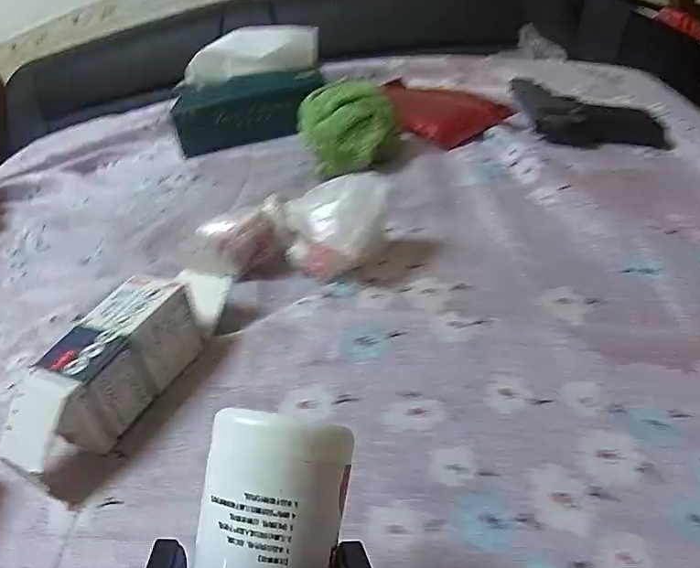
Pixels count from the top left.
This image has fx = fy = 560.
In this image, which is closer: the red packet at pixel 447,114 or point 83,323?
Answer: Should be point 83,323.
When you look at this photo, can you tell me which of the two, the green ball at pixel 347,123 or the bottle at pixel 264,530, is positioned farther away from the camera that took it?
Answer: The green ball is farther.
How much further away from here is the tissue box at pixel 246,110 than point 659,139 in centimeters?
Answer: It's 8 centimetres deeper.
